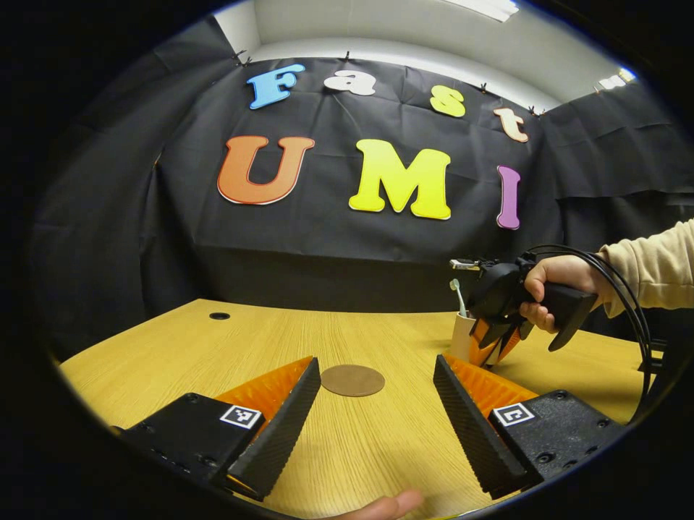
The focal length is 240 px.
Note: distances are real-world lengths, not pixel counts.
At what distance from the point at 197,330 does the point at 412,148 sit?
2.798ft

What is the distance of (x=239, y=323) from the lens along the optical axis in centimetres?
45.4

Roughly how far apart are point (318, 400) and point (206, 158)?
2.569ft

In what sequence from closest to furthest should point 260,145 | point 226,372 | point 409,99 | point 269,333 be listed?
point 226,372 → point 269,333 → point 260,145 → point 409,99

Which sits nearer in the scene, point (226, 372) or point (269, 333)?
point (226, 372)

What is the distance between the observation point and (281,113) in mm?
628

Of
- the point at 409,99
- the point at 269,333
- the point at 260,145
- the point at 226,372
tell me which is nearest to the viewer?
the point at 226,372

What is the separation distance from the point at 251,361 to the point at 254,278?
1.157 ft

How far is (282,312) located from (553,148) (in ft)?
4.904

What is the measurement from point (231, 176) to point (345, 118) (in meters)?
0.433

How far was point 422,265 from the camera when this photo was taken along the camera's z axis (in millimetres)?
696

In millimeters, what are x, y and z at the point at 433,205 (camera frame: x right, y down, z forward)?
(279, -209, 704)

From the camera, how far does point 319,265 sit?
645mm

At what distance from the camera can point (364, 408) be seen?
0.213 metres

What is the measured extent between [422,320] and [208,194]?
761 millimetres

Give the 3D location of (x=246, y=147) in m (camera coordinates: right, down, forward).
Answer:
(-0.333, -0.404, 0.608)

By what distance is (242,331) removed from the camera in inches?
16.25

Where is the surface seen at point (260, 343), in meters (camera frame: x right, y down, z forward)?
(-0.160, 0.167, 0.375)

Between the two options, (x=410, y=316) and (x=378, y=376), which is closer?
(x=378, y=376)

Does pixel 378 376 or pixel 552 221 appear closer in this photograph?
pixel 378 376

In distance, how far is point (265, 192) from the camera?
0.619 metres

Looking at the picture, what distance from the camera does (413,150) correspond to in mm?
698

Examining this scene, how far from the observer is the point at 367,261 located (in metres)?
0.668
